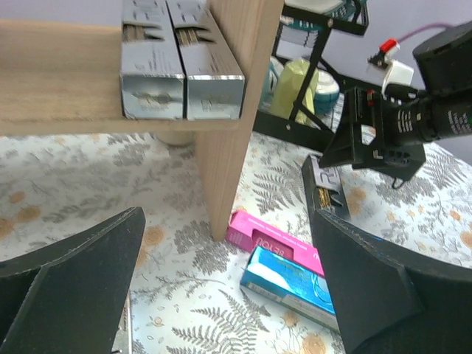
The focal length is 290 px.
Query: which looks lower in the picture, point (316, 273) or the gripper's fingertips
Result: point (316, 273)
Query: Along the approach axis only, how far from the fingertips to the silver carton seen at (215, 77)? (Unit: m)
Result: 0.121 meters
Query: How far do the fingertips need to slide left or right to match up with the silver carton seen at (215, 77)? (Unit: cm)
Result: left: 1.1 centimeters
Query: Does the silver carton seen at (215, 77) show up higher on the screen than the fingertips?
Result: yes
